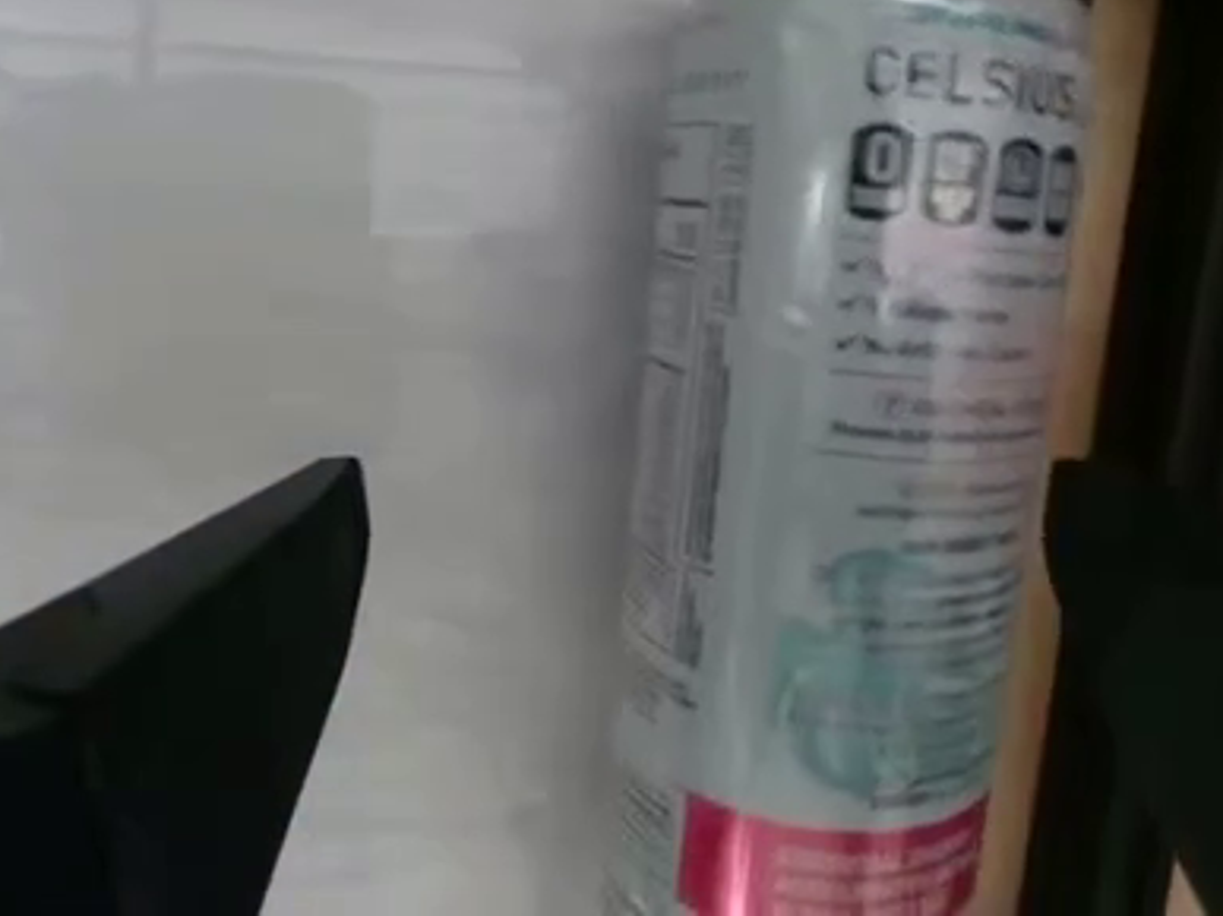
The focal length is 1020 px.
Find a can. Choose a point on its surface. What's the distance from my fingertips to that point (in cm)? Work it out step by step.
Where the fingertips would meet: at (715, 516), depth ≈ 10.9 cm
Can: at (880, 99), depth ≈ 12.0 cm
Forward = object depth - fingertip depth = 12.0 - 10.9 = 1.1 cm
Right of the fingertips ≈ 2.0 cm
Down from the fingertips ≈ -4.7 cm
Total distance = √(forward² + right² + down²) = √(1.1² + 2.0² + (-4.7)²) = 5.2 cm
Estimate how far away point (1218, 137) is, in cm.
18.6
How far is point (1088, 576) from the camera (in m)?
0.103
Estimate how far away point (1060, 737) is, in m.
0.208
